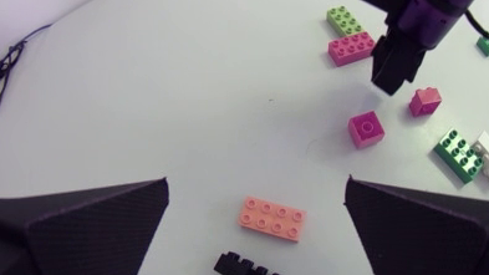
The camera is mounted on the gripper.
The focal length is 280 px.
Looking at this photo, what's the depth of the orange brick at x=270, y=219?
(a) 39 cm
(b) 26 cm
(b)
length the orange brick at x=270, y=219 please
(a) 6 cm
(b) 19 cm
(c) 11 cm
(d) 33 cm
(a)
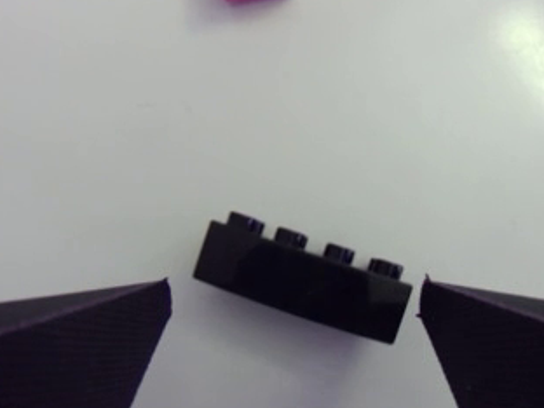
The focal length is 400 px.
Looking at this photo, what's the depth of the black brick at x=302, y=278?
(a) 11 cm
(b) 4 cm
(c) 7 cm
(a)
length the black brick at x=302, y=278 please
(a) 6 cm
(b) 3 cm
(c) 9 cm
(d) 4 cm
(a)
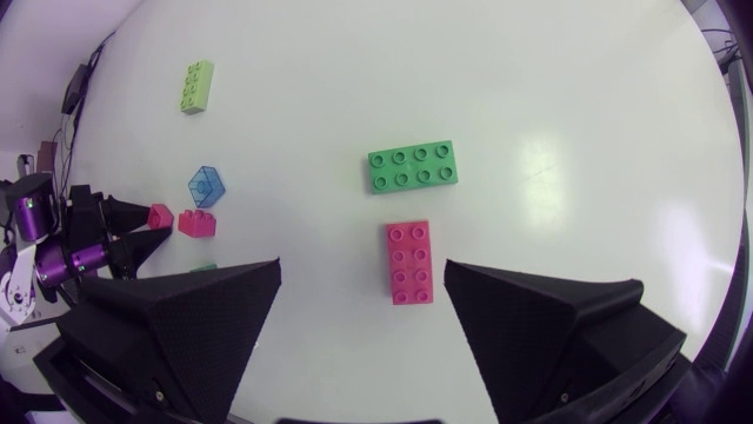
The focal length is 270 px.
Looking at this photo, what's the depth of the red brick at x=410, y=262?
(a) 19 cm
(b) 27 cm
(a)
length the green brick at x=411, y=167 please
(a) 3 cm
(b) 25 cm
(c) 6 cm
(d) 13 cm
(c)
